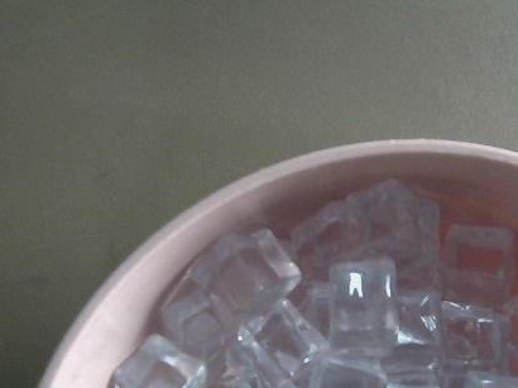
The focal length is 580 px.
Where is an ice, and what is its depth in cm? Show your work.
Pixel: (478, 252)
Opposite edges: (475, 303), (481, 226)
Size in the image = √((481 - 475)² + (303 - 226)²) = 77 px
Actual size ≈ 2.6 cm
Depth = focal length · actual size / size in the image = 580 · 2.6 / 77 = 19.6 cm
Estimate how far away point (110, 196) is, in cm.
23.9
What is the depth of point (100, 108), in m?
0.238
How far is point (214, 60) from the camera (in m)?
0.241
